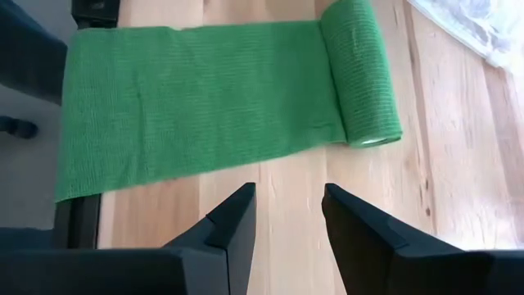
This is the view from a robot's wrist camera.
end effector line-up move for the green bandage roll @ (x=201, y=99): 5 centimeters left, then 3 centimeters up
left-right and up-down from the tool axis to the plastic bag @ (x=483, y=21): 20 centimeters right, then 8 centimeters up
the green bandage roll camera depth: 17 centimeters
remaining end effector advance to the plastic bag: 19 centimeters
